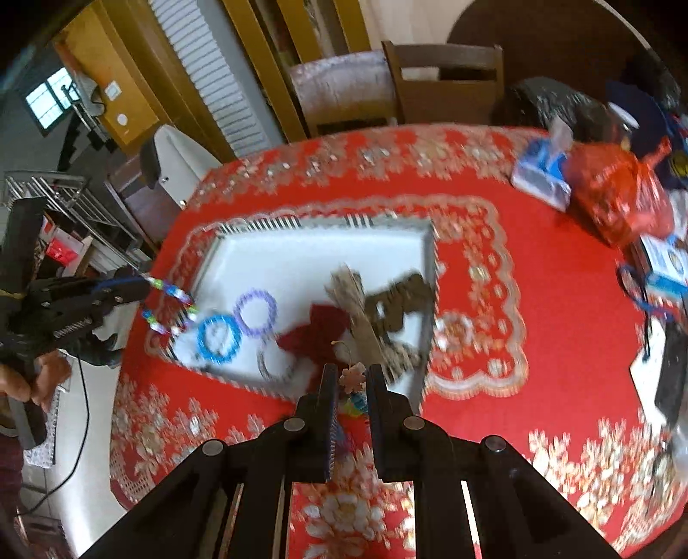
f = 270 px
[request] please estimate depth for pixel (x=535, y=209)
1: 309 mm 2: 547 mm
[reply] 1: 309 mm
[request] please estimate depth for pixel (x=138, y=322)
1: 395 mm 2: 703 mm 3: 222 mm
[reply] 1: 395 mm
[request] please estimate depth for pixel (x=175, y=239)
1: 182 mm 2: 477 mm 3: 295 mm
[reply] 2: 477 mm
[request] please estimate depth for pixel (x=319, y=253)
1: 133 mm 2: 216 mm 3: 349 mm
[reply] 3: 349 mm
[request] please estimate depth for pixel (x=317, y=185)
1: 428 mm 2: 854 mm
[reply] 1: 428 mm
